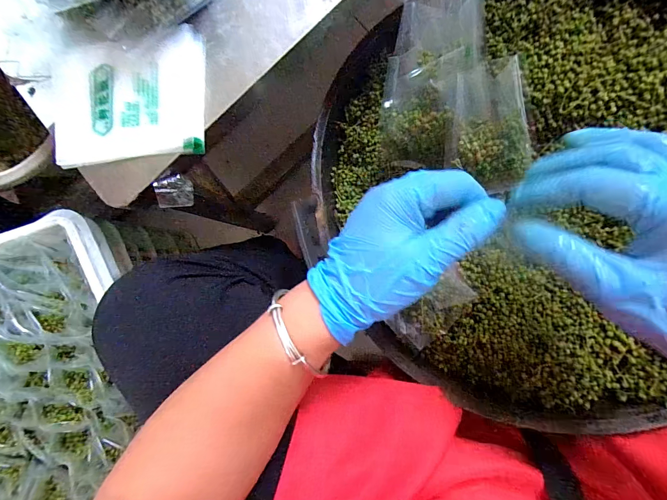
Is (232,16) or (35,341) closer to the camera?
(232,16)

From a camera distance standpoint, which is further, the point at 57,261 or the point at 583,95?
the point at 57,261

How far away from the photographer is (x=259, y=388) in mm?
213

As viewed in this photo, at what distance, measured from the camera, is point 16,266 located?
0.45m

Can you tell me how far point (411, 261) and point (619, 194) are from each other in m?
0.11

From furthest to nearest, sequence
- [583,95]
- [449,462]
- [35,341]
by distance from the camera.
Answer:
1. [35,341]
2. [583,95]
3. [449,462]

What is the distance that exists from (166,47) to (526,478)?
489mm

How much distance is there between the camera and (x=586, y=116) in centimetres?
32.2

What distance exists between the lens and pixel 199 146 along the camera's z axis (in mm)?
290

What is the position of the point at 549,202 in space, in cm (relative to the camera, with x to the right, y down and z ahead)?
(12.5, -2.7, 18.7)

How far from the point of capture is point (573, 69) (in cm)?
31.8

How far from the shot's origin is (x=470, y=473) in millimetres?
279

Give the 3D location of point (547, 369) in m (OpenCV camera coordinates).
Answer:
(0.205, 0.114, 0.308)

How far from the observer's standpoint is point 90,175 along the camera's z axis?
0.31 metres

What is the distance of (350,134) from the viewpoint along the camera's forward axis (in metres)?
0.41

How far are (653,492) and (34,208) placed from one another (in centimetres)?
93.5

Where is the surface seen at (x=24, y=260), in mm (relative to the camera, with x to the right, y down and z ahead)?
(-432, 15, 452)

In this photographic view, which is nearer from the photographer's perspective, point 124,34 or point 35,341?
point 124,34

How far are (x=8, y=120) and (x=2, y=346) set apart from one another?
1.382 ft

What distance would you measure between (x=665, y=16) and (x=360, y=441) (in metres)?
0.52

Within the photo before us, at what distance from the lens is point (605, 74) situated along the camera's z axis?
314 mm

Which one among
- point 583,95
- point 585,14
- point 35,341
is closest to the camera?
point 583,95

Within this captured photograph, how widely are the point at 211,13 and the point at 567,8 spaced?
1.208 feet
